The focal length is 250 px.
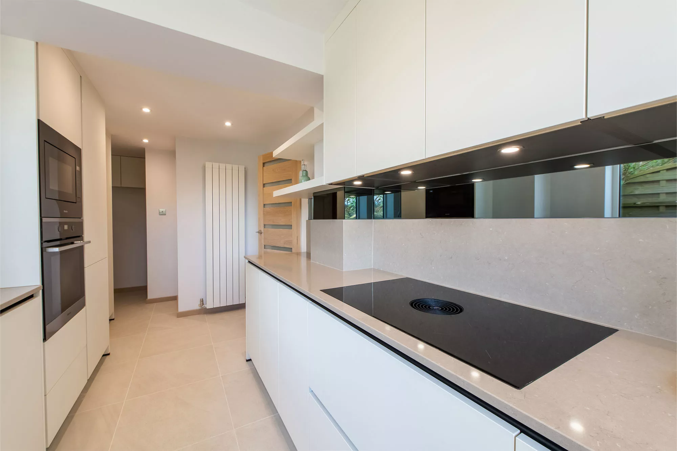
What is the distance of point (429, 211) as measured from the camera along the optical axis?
4.66 feet

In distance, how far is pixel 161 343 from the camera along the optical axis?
9.04 ft

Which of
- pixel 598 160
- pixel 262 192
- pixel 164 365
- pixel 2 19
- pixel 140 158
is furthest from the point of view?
pixel 140 158

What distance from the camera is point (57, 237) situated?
152 centimetres

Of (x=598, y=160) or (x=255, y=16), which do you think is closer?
(x=598, y=160)

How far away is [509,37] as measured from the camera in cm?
66

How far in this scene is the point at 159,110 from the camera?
8.93 ft

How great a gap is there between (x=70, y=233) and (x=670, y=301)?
288 centimetres

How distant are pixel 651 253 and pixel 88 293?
10.5ft

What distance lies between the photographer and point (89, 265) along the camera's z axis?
2.05 metres

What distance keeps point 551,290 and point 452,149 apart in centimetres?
64

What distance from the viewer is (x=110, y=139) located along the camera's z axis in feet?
11.5

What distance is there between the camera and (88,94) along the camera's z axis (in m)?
2.12

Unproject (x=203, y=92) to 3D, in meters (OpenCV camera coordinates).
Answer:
(-1.25, -1.23, 2.35)

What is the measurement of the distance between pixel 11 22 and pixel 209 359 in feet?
8.45

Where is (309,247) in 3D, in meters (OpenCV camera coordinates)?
(-0.33, 0.26, 2.91)

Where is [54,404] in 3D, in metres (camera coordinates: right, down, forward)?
(-1.62, 1.02, 1.45)

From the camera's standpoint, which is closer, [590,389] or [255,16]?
[590,389]

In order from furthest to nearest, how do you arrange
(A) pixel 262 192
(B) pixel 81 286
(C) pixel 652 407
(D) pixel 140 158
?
(D) pixel 140 158, (A) pixel 262 192, (B) pixel 81 286, (C) pixel 652 407

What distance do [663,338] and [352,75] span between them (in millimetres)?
1515

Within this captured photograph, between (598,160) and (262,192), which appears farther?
(262,192)

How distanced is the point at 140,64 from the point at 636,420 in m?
2.28

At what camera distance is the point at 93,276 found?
2145 mm
